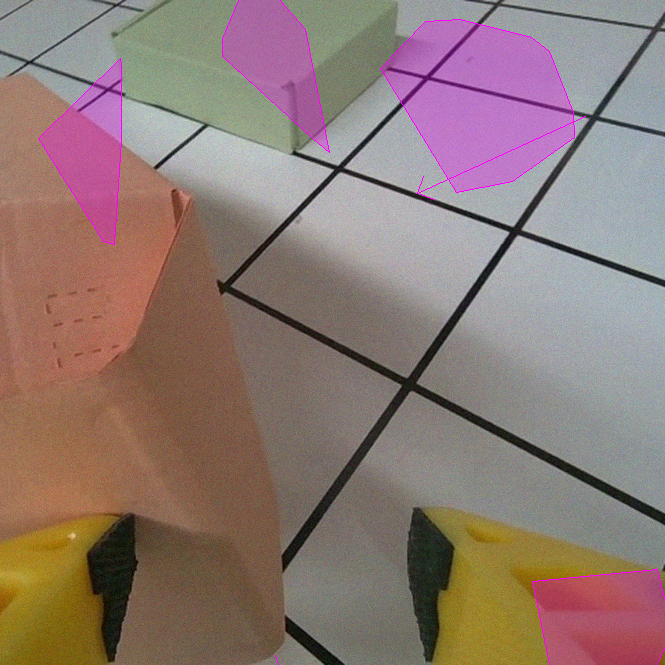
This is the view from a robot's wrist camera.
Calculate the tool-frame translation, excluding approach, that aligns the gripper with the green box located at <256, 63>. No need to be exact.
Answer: left 0 in, up 3 in
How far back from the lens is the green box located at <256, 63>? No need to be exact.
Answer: 12 in
